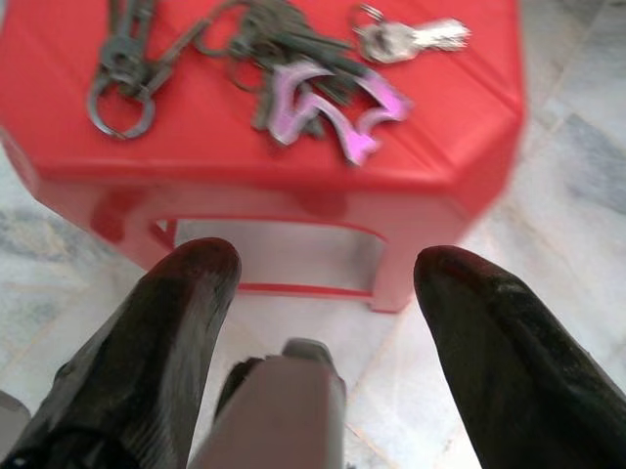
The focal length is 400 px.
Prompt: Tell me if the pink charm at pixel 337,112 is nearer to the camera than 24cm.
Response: Yes.

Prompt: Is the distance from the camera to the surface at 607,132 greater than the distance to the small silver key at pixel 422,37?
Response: Yes.

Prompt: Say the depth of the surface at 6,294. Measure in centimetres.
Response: Approx. 58.6cm.

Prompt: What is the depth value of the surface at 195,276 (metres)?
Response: Approx. 0.077m.

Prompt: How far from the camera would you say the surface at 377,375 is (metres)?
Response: Approx. 0.531m.

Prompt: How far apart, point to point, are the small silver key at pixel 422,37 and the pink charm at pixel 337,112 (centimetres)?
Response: Approx. 5.4cm.

